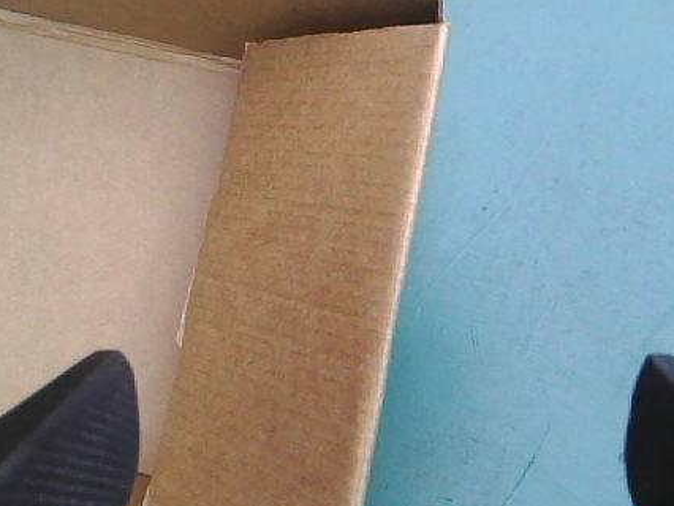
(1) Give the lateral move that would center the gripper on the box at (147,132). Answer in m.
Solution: It's 0.099 m to the left.
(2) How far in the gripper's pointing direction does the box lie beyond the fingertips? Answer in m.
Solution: About 0.223 m, forward only.
